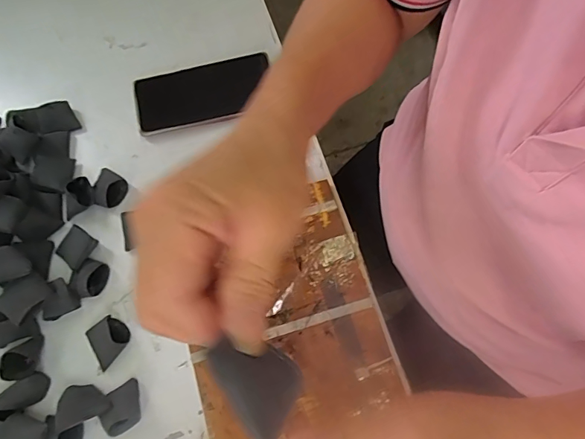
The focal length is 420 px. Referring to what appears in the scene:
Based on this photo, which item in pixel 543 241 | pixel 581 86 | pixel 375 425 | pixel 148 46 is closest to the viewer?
pixel 375 425

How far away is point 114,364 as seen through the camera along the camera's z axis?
1.326 ft

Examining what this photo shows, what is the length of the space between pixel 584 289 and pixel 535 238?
0.124ft

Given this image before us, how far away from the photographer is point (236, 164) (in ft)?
0.562

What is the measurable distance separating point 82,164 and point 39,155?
42 millimetres

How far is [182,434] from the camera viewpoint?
38.5cm

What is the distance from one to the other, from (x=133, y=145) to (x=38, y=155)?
9.6 centimetres

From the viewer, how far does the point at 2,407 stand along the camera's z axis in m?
0.375

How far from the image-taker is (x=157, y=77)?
50.0cm

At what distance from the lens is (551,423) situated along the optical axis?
0.218 meters

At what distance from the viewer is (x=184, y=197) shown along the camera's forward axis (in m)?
0.156

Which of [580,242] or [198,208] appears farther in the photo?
[580,242]

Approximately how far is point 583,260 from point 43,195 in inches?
18.39

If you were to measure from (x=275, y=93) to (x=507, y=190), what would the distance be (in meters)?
0.155

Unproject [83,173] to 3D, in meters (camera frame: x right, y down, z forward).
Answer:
(-0.234, -0.051, 0.473)

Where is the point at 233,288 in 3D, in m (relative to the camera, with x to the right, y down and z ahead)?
(-0.023, 0.027, 0.165)

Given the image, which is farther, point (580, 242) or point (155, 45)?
point (155, 45)

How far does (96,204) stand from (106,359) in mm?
161

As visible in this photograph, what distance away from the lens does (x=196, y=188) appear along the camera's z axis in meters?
0.158

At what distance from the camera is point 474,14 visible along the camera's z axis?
22.8 centimetres

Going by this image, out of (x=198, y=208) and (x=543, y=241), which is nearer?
(x=198, y=208)

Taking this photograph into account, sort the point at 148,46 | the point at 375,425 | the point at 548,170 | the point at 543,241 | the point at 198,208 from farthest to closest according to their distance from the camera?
the point at 148,46, the point at 543,241, the point at 548,170, the point at 375,425, the point at 198,208

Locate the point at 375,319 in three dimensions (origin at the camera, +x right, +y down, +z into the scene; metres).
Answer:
(0.079, 0.096, 0.403)
